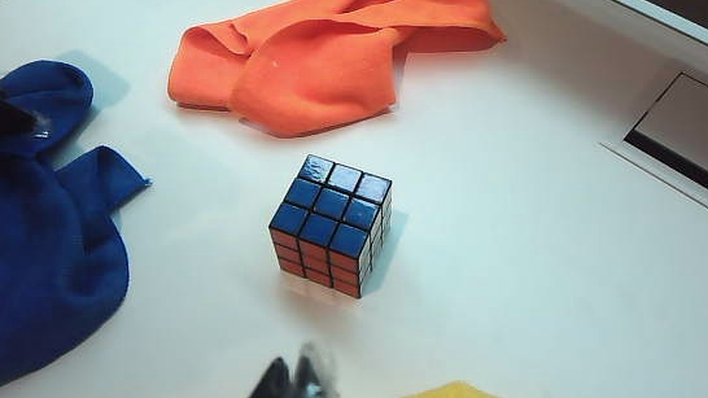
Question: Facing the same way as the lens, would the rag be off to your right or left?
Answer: Left.

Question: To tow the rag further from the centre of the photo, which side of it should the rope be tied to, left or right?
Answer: Left.

